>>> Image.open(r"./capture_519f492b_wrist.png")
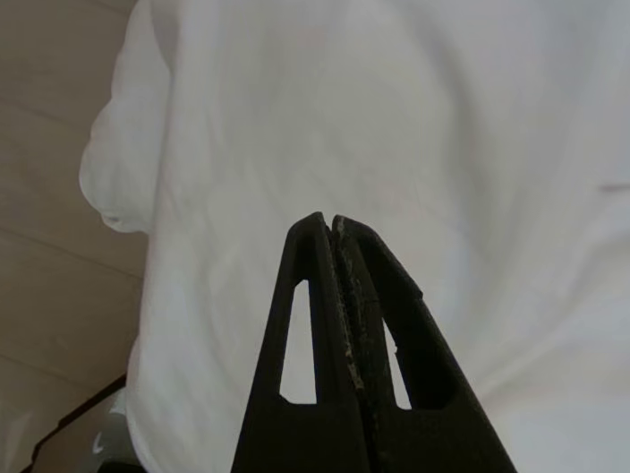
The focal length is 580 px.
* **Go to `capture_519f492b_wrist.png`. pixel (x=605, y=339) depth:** 11 inches
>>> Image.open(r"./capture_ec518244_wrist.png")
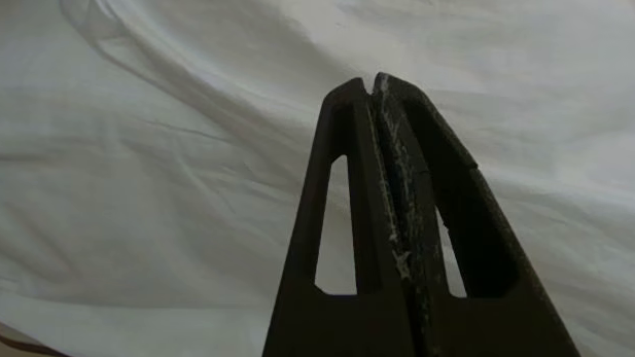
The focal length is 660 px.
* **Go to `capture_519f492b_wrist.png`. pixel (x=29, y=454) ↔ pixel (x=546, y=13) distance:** 40 inches
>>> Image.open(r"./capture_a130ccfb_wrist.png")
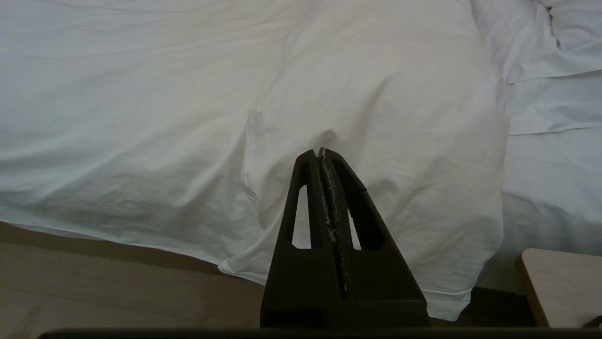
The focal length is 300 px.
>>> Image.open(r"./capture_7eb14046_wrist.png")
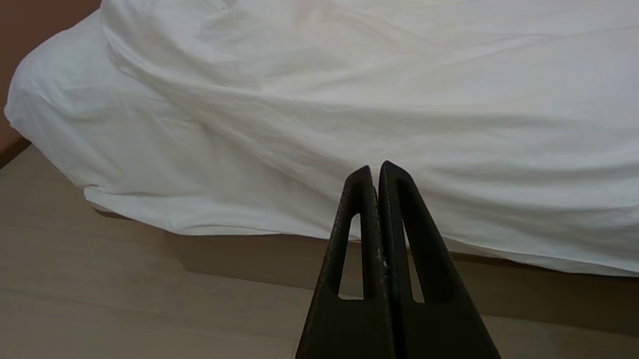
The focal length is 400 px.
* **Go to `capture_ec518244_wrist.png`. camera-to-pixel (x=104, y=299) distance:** 22 inches
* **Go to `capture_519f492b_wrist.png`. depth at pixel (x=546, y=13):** 10 inches
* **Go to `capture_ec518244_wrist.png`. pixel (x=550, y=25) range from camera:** 12 inches
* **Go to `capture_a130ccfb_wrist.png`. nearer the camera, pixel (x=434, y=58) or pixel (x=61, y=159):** Pixel (x=434, y=58)
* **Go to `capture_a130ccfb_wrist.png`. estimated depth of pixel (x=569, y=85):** 17 inches
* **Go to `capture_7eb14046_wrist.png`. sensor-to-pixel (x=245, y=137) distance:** 22 inches
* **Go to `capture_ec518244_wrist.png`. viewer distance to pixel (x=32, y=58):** 18 inches
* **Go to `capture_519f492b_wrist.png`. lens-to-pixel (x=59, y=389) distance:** 37 inches
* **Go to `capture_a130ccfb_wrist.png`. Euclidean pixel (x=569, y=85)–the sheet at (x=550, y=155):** 4 inches
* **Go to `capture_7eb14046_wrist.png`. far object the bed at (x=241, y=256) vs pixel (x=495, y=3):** The bed at (x=241, y=256)
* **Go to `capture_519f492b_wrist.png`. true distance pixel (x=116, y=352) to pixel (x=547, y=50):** 34 inches
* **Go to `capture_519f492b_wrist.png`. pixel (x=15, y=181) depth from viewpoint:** 38 inches
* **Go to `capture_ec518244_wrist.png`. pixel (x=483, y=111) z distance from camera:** 13 inches
